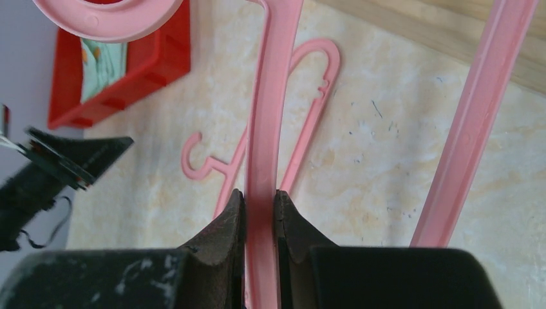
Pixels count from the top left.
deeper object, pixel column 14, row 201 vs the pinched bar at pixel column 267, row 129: pixel column 14, row 201
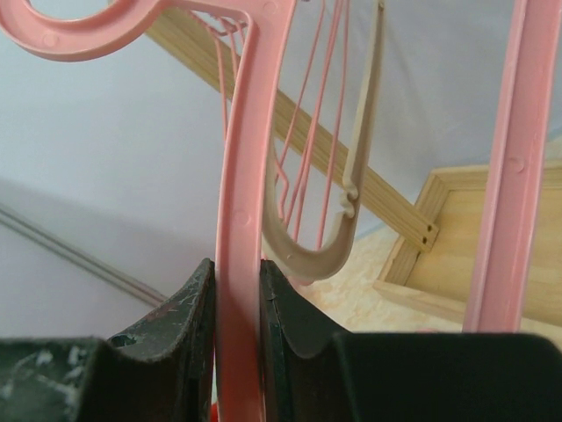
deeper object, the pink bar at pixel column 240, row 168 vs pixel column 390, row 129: pixel column 390, row 129
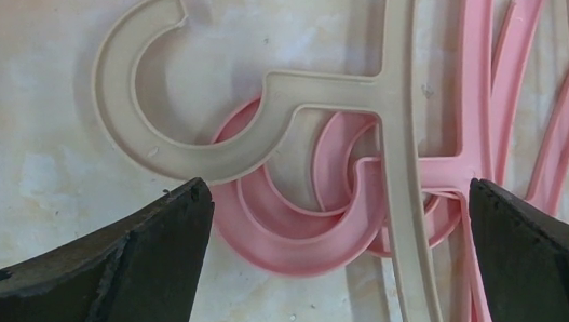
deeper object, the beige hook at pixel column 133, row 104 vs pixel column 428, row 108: pixel column 428, row 108
